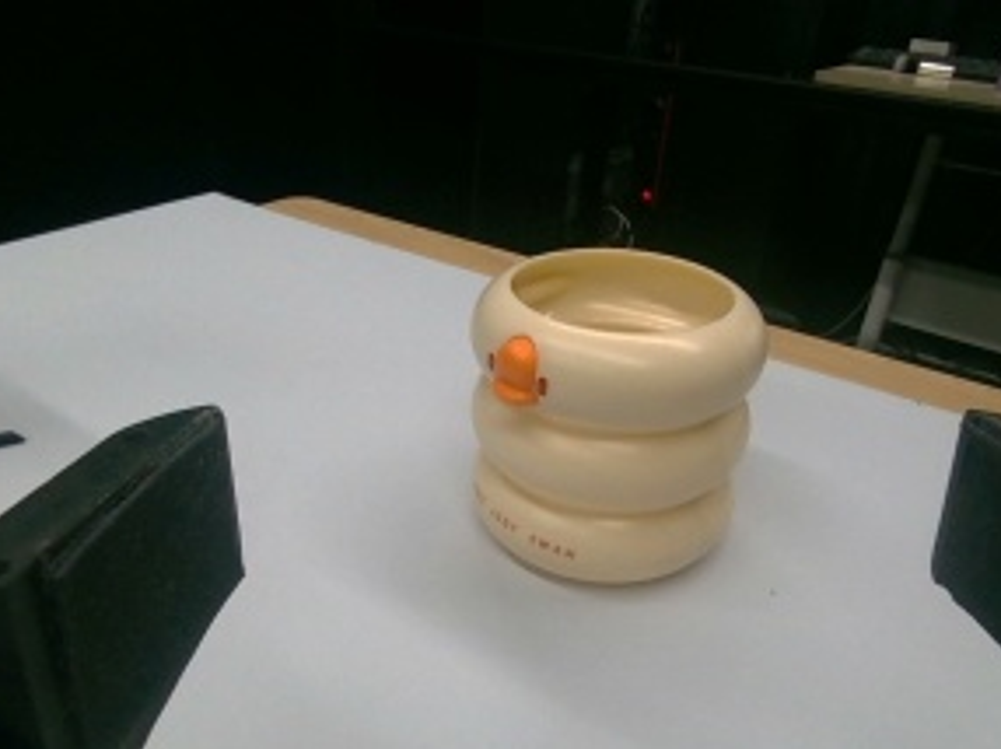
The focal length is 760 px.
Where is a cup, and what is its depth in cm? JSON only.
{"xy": [621, 337], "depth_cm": 23.2}
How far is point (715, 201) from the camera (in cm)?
176.0
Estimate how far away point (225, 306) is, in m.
0.480
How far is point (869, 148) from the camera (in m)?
1.685
